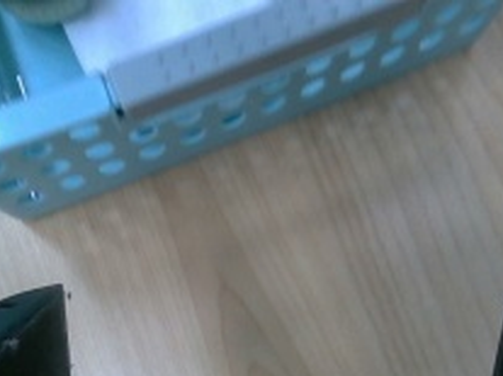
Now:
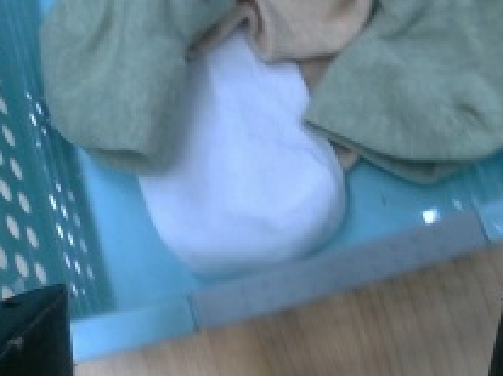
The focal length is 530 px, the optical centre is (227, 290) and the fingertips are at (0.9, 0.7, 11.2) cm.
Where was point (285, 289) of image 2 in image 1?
[209, 54]
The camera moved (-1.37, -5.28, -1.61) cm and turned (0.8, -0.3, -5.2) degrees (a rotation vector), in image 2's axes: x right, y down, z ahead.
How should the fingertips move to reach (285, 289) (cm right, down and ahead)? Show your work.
In image 1: (209, 54)
Lens distortion: small
With the camera's turn undone = (209, 54) rotated by (-0.8, 0.3, 5.2) degrees = (233, 62)
Shift in y = 62 - 289 = -227 px
Pixels from centre = 62 - 290 = -228 px
Depth = (focal length * move down - pixels from centre * move ahead) / shift = (530 * (-5.28) - (-228) * (-1.61)) / (-227) = (-2798.4 - 367.08) / (-227) = -3165.48 / (-227) = 13.9 cm
Right of the camera = (x - centre x) * depth / focal length = (285 - 227) * 13.9 / 530 = 1.5 cm
Down from the camera = (y - centre y) * depth / focal length = (289 - 290) * 13.9 / 530 = 0.0 cm
From the fingertips = (right, down, depth) - fingertips = (1.5, 0.0, 13.9) - (0.9, 0.7, 11.2) = (0.6, -0.7, 2.7) cm
Between the fingers? no
